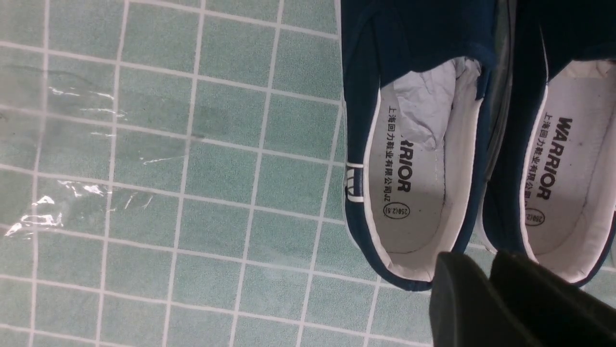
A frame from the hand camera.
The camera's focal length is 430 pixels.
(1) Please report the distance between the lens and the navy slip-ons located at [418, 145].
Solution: 26.6 cm
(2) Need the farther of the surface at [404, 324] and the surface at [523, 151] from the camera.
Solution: the surface at [404, 324]
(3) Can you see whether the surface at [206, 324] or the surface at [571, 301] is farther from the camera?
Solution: the surface at [206, 324]
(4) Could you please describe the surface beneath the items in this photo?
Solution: It is a pale green surface marked with a grid of light lines.
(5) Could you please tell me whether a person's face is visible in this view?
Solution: No, there is no face visible in this view.
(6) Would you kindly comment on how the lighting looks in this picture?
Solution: The lighting is fairly soft and dim, with some bright reflections on the clear plastic at the left.
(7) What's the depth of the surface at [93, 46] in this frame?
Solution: 28.4 cm
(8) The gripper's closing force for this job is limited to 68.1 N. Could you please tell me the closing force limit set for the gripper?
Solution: 68.1 N
